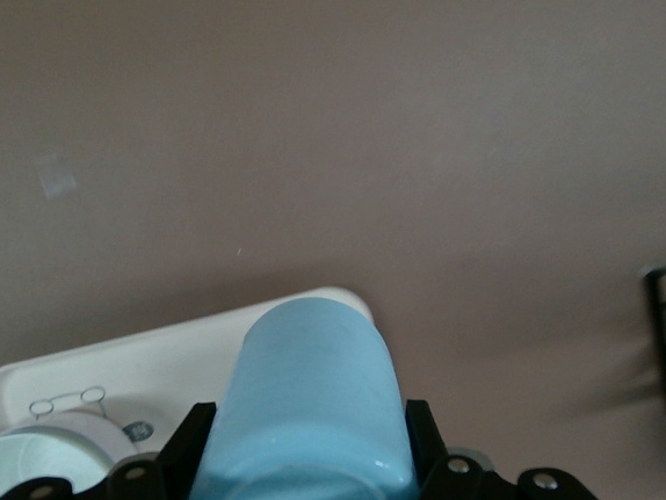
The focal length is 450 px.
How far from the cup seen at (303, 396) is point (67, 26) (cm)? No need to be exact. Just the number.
34
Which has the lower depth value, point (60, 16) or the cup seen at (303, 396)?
cup seen at (303, 396)
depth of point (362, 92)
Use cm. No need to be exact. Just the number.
34
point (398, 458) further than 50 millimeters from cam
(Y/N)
Y
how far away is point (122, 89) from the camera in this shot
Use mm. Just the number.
331
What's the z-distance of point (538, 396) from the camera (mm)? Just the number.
363
